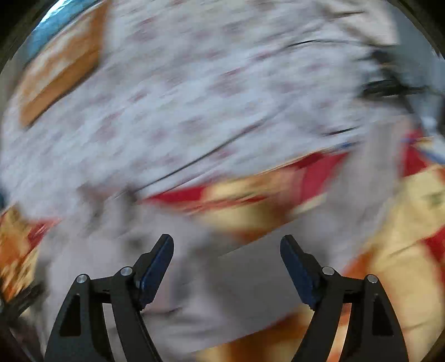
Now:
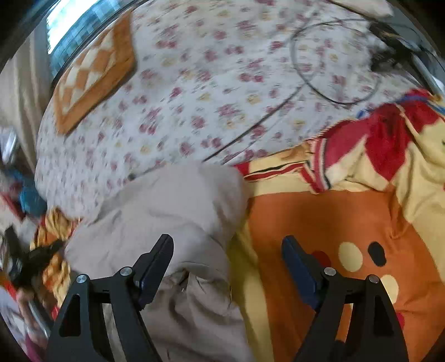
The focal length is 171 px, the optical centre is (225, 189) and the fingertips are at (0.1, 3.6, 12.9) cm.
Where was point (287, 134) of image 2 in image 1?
[256, 159]
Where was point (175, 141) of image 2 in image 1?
[133, 153]
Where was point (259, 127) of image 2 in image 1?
[226, 148]
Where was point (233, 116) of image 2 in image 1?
[199, 132]
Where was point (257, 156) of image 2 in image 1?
[220, 180]
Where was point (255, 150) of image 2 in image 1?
[218, 174]
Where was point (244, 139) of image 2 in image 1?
[206, 161]
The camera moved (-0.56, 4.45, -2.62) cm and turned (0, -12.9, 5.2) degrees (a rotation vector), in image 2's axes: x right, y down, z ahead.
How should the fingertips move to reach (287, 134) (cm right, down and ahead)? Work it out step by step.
Match in image 1: (256, 159)
Lens distortion: too large to triangulate
Depth by eye ~ 30.8 cm
Right of the camera ~ 12.2 cm
Down from the camera ~ -10.9 cm
From the fingertips = (right, down, depth) - fingertips = (12.2, -10.9, 30.8) - (0.1, 3.6, 12.9) = (12.1, -14.5, 17.9) cm
Is that point where the fingertips would close? no
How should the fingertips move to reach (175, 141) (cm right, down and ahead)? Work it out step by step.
Match in image 1: (133, 153)
Lens distortion: large, but it has little effect on this depth
With the camera's turn undone = (133, 153) rotated by (0, 12.9, -5.2) degrees = (175, 162)
Shift in y = 162 - 141 = 21 px
Pixels from centre = 162 - 189 = -27 px
Depth = (focal length * move down - pixels from centre * move ahead) / shift = (171 * 4.45 - (-27) * (-2.62)) / 21 = (760.95 - 70.74) / 21 = 690.21 / 21 = 32.9 cm
Right of the camera ~ -10.2 cm
Down from the camera ~ -9.8 cm
From the fingertips = (right, down, depth) - fingertips = (-10.2, -9.8, 32.9) - (0.1, 3.6, 12.9) = (-10.3, -13.4, 20.0) cm
Is that point where the fingertips would close? no
